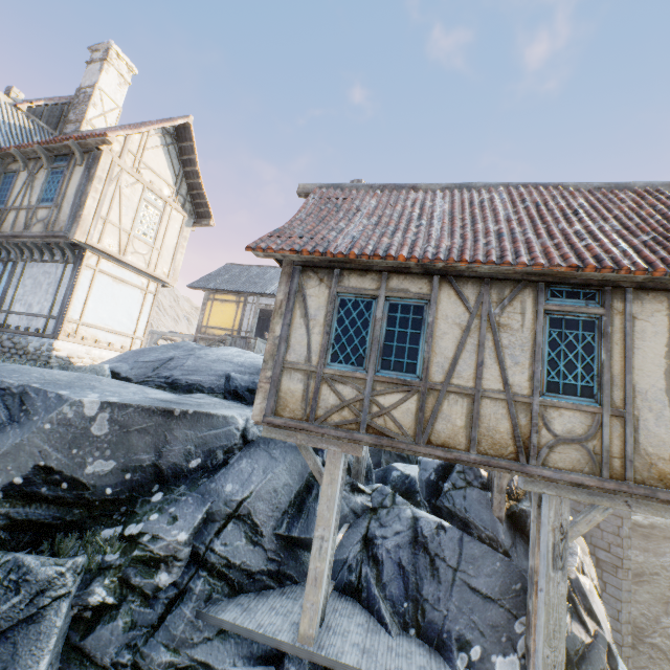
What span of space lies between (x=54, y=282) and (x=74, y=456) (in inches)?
311

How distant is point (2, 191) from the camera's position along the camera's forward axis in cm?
1151

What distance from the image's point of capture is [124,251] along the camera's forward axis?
1139 centimetres

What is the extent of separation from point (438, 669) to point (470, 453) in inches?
128

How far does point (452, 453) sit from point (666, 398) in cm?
295

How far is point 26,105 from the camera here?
44.7 feet

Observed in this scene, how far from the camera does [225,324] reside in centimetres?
2011

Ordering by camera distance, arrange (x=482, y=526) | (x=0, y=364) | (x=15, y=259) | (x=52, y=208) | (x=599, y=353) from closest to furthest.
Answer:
(x=599, y=353) < (x=0, y=364) < (x=482, y=526) < (x=52, y=208) < (x=15, y=259)

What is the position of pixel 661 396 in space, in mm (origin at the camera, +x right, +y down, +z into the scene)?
(4472, 840, 4594)

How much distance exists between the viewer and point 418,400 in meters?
5.27

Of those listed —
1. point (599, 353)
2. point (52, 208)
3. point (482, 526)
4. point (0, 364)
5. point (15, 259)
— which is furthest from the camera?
point (15, 259)

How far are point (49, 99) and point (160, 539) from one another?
20369 mm

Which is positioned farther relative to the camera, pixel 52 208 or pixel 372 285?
pixel 52 208

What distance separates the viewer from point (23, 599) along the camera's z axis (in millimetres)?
4332

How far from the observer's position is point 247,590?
6.03 m

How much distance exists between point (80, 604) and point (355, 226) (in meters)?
7.57

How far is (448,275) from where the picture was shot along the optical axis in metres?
5.56

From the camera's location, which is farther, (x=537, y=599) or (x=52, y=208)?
(x=52, y=208)

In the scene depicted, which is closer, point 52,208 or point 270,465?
point 270,465

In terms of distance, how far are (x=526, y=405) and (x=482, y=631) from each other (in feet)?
12.2

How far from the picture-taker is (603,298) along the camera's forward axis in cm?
499

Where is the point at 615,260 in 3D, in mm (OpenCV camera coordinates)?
(4036, -1079, 4828)

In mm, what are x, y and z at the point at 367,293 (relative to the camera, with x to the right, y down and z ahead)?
(570, -715, 5793)
